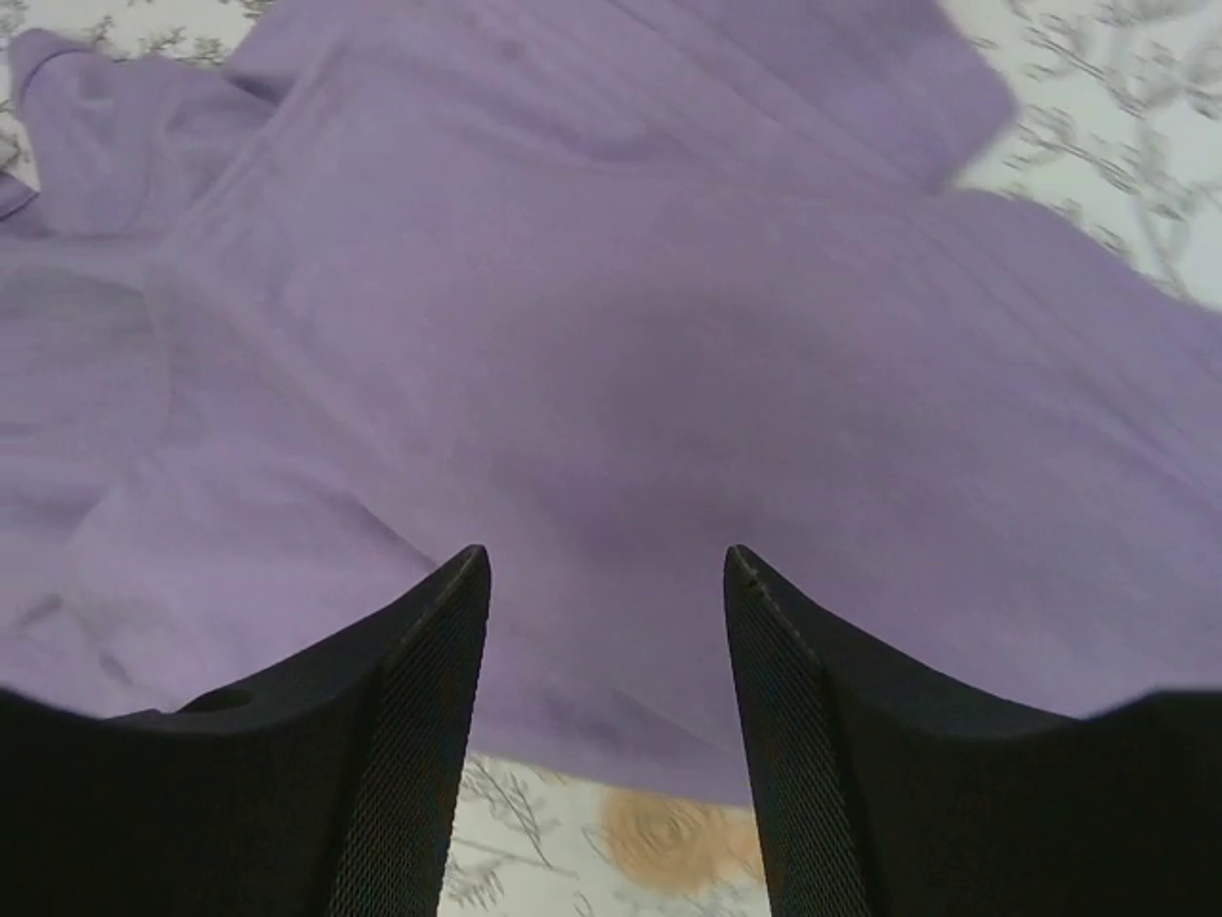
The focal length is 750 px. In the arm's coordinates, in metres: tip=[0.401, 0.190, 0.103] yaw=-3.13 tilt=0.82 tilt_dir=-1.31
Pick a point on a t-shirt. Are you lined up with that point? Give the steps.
T-shirt: at (631, 325)
Spot straight below the gripper: (683, 505)
Offset right in the picture: about -0.016 m
Offset up in the picture: about 0.055 m
Picture right, in the arm's axes = (cos(yaw), sin(yaw)) = (cos(-3.13), sin(-3.13)) = (-1.000, -0.012)
Picture up, in the arm's axes = (-sin(yaw), cos(yaw)) = (0.012, -1.000)
Move = offset right * picture right + offset up * picture up = -0.016 * (-1.000, -0.012) + 0.055 * (0.012, -1.000) = (0.017, -0.055) m
New position = tip + move = (0.401, 0.190) + (0.017, -0.055) = (0.418, 0.135) m
Length of the move = sqrt(0.017^2 + (-0.055)^2) = 0.058 m
Lined up (within 0.02 m)? 0.058 >= 0.02, so no
